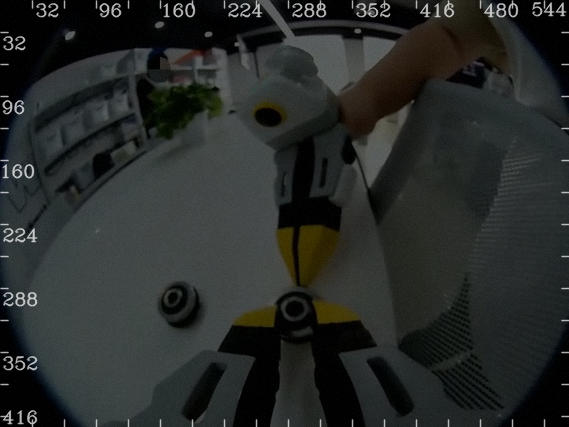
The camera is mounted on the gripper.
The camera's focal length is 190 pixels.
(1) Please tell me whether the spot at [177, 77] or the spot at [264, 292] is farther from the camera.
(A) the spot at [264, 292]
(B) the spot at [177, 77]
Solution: B
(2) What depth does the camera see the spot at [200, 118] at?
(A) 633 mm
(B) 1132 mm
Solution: A
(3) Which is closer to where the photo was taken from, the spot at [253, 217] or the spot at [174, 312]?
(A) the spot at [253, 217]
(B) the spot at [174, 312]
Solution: B
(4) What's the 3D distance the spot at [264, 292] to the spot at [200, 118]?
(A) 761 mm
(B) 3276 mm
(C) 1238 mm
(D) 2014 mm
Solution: A
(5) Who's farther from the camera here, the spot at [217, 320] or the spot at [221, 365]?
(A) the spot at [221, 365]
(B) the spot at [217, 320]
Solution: B
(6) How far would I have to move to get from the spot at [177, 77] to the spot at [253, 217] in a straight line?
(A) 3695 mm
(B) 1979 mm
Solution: A
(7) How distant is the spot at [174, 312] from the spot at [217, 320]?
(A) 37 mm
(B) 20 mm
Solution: A
